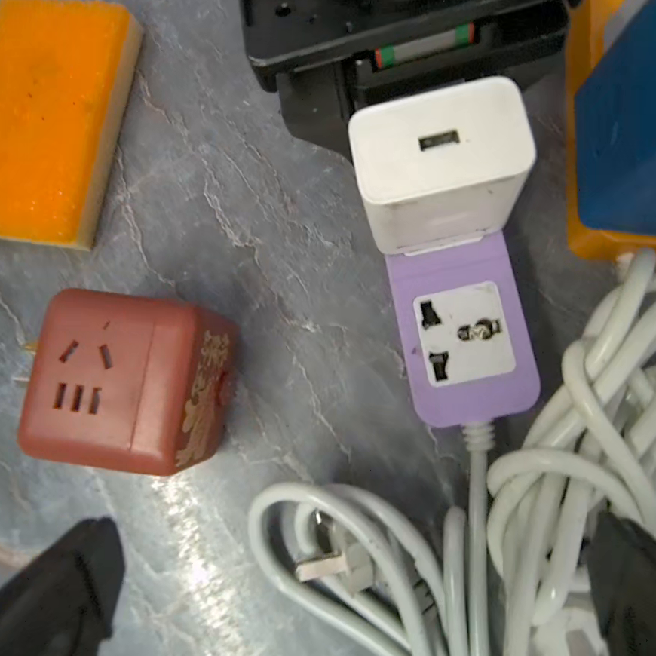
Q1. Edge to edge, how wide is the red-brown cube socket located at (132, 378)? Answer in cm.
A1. 7.2 centimeters

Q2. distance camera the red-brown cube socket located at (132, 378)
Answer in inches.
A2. 7.0 inches

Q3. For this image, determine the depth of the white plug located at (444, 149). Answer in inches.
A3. 6.0 inches

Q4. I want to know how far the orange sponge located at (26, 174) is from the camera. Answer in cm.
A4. 23.5 centimeters

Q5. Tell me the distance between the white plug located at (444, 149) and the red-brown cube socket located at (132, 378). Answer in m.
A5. 0.128 meters

